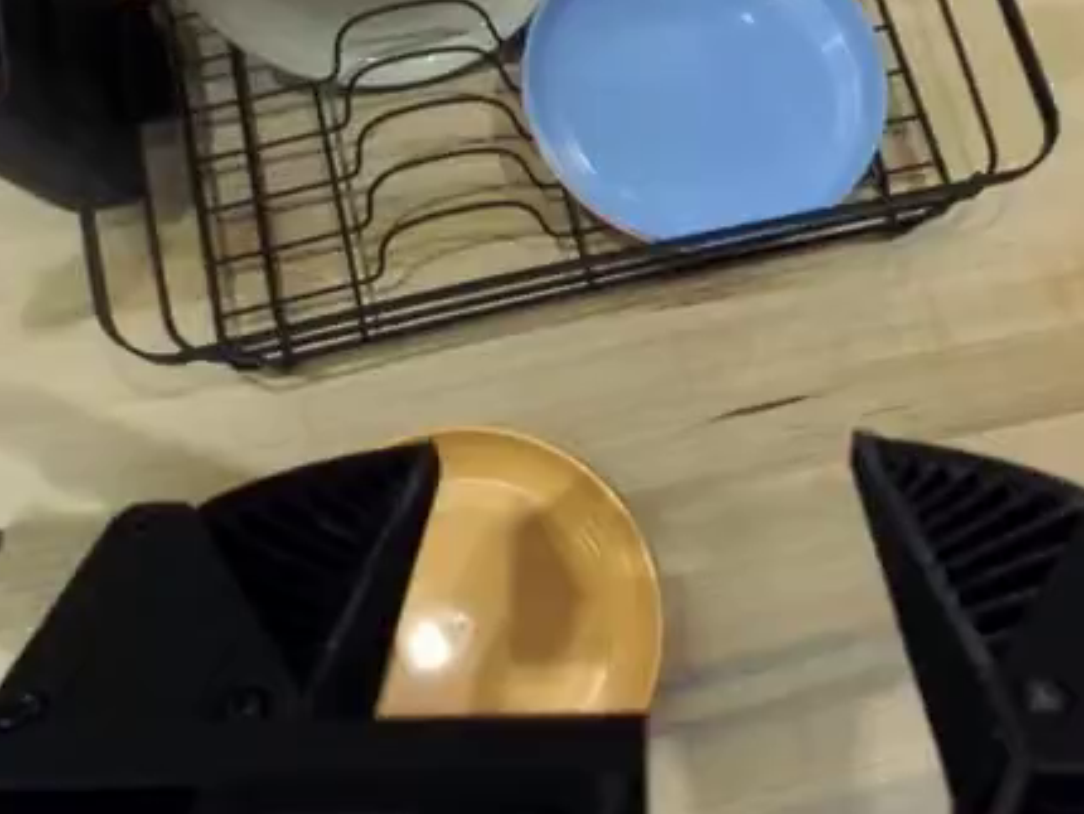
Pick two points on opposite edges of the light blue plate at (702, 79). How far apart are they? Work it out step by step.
Real span: about 18.0 cm
Edges: (520, 86), (886, 86)
Span in pixels = 886 - 520 = 366 px
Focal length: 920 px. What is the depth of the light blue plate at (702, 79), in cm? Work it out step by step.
Distance = focal length * real span / span in pixels = 920 * 18.0 / 366 = 45.2 cm
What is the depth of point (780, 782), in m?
0.417
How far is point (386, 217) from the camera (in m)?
0.465
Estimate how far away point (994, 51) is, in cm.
51.6
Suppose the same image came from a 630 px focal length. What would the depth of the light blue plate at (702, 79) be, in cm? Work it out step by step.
Distance = focal length * real span / span in pixels = 630 * 18.0 / 366 = 31.0 cm
